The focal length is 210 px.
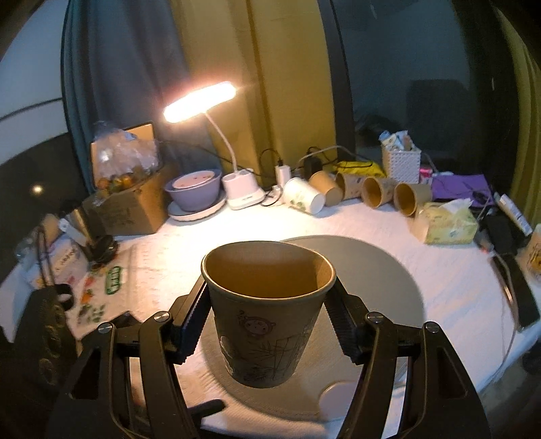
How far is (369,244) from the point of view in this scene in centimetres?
34.3

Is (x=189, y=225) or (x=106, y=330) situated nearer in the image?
(x=106, y=330)

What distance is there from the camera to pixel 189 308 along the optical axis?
0.08 m

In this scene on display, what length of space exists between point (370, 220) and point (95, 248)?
671 millimetres

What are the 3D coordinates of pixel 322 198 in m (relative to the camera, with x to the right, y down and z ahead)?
(0.124, -0.053, 0.459)

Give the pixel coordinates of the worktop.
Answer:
[450, 280]

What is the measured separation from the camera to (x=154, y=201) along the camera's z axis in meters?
0.51

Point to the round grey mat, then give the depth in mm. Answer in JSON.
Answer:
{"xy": [382, 270], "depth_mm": 284}

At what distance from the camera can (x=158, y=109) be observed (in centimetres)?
52.0

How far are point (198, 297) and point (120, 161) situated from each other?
58.8cm

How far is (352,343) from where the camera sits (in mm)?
69

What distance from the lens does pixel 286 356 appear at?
97 mm

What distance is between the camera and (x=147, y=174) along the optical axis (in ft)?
1.69

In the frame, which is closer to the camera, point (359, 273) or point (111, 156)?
point (359, 273)

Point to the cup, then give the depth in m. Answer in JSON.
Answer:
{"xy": [267, 311], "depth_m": 0.080}

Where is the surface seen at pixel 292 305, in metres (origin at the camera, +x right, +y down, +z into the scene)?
(0.010, 0.035, 0.080)

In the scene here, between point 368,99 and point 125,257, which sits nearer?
point 125,257

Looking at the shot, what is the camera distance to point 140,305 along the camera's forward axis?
11.60 inches

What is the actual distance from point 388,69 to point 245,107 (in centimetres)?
58.8

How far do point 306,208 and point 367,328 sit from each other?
1.297 feet
